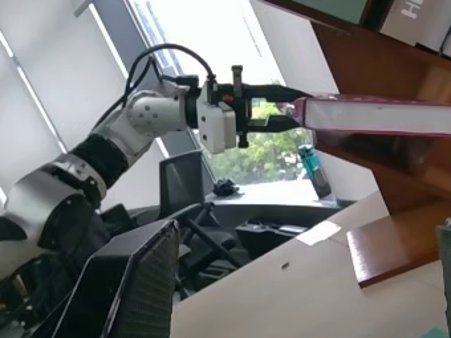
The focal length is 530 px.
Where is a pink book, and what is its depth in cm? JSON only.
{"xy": [333, 112], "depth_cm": 51.5}
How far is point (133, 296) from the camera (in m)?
0.072
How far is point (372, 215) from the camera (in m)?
0.805
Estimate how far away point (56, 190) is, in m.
0.530
